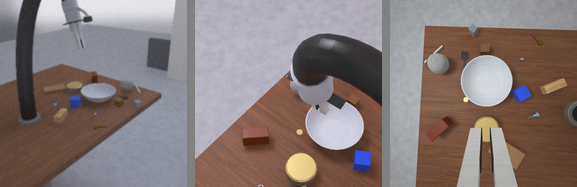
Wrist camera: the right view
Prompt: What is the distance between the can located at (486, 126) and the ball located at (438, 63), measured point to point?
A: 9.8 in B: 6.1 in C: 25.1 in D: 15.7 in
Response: A

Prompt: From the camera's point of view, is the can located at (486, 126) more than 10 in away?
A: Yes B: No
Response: A

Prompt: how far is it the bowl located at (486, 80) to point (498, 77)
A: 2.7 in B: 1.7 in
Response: B

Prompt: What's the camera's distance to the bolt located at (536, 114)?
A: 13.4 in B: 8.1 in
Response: A

